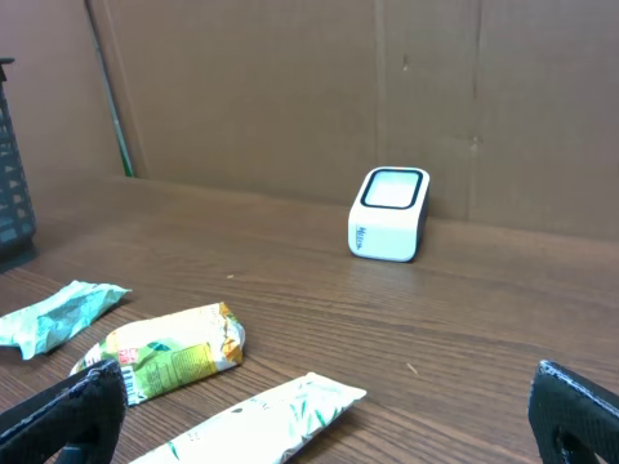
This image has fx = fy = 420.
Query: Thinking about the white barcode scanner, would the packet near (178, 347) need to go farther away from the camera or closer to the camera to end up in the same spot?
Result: Farther.
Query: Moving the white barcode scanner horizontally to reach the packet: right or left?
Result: Left.
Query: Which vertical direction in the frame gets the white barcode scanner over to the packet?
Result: Down.
